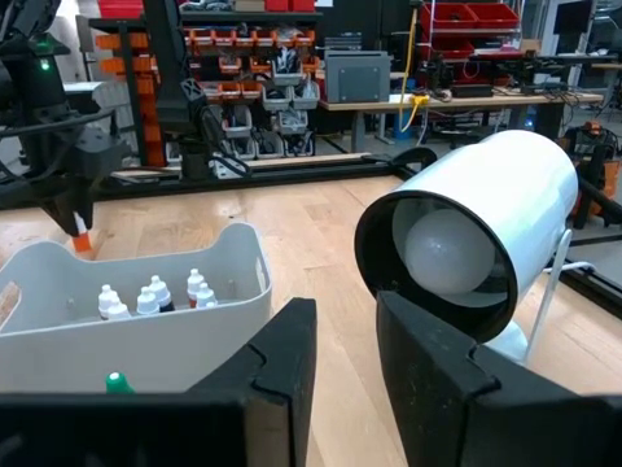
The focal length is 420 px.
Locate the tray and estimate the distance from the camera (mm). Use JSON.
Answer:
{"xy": [43, 305], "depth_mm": 355}

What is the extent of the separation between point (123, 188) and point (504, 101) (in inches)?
89.85

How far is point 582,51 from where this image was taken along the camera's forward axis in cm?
326.2

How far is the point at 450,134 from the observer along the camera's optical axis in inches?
131.79

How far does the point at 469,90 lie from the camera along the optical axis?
243.6 centimetres

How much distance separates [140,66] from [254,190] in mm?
1769

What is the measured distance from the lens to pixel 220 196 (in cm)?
69.2

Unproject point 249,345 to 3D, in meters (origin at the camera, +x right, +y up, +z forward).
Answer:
(-0.011, -0.020, 0.073)

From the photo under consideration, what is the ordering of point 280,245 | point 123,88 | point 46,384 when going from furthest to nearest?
point 123,88 > point 280,245 > point 46,384

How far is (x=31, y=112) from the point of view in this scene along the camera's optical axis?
15.92 inches

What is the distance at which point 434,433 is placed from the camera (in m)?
0.071

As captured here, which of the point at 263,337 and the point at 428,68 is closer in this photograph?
the point at 263,337

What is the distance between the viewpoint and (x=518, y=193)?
252mm

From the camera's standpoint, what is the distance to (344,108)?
2.056 meters

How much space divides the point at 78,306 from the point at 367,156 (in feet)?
1.894

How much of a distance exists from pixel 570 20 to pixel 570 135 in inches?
56.79

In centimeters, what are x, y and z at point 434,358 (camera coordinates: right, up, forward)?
(2.1, -2.1, 7.0)

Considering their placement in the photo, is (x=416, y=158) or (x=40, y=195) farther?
(x=416, y=158)
